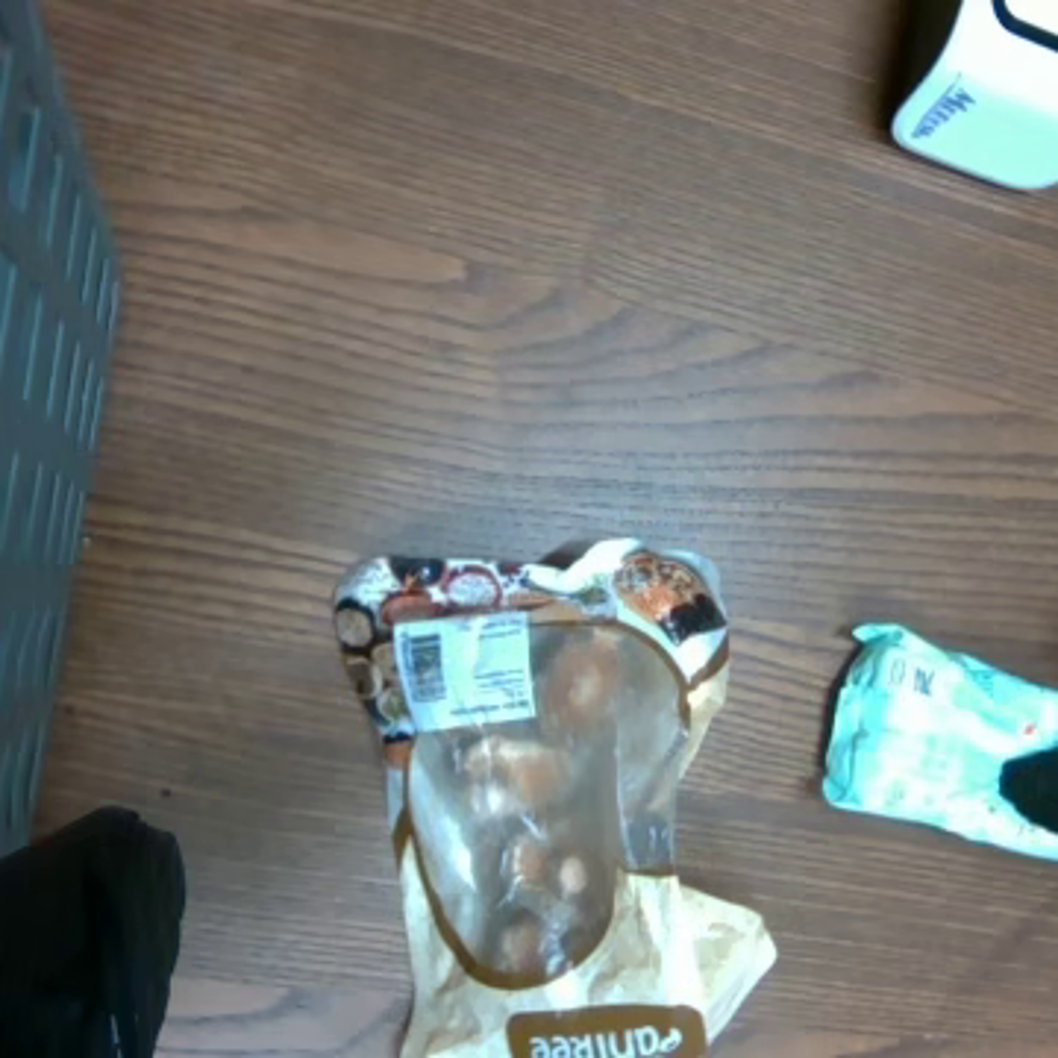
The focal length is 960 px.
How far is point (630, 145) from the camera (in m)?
0.404
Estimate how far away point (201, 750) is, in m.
0.345
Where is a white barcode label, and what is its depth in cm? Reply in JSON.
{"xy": [462, 656], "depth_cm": 34.1}
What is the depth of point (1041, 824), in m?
0.395
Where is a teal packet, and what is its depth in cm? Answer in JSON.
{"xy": [941, 718], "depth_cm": 39.3}
